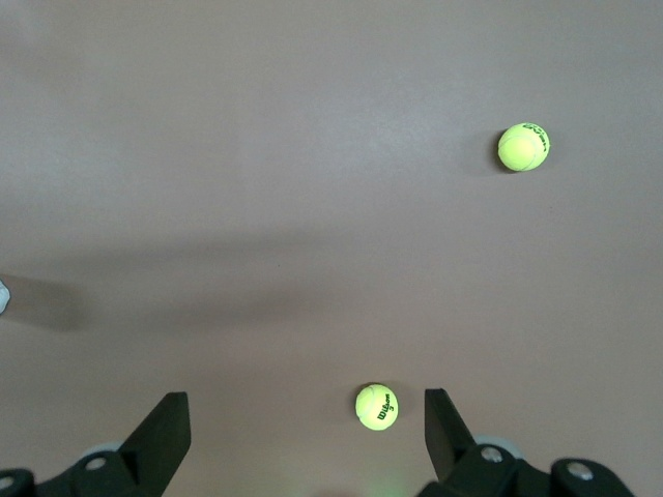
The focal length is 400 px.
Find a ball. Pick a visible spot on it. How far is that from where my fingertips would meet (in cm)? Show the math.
Where the fingertips would meet: pixel (307, 396), depth ≈ 16.4 cm
Ball: pixel (523, 145), depth ≈ 54.9 cm
Forward = object depth − fingertip depth = 54.9 − 16.4 = 38.5 cm
Right of the fingertips ≈ 27.2 cm
Down from the fingertips ≈ -20.4 cm
Distance = √(forward² + right² + down²) = √(38.5² + 27.2² + (-20.4)²) = 51.4 cm
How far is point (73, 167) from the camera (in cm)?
60.0
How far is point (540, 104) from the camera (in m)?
0.59
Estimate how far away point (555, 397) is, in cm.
67.7
